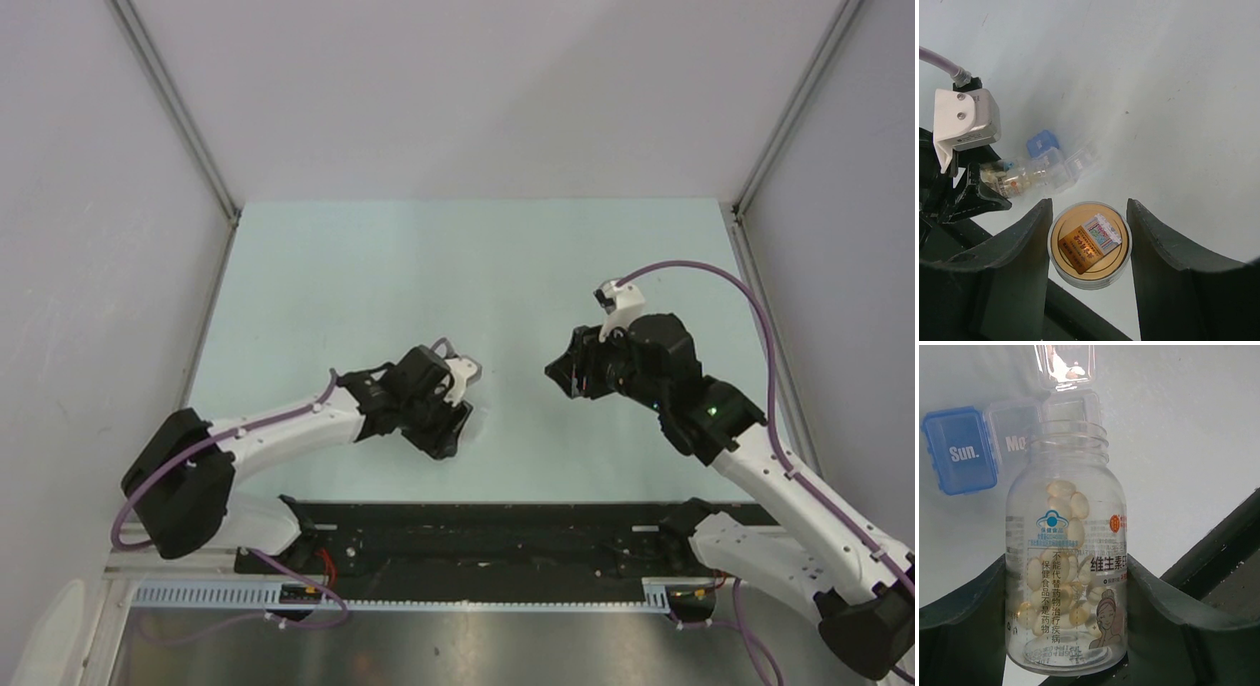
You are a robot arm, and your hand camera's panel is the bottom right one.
In this picture, how far from the camera is the pills @ [1062, 560]?
105 millimeters

Camera distance of the pill box @ [1013, 425]?
156 millimeters

Please tell me the depth of the blue lid @ [961, 450] as seen from the camera.
137 millimeters

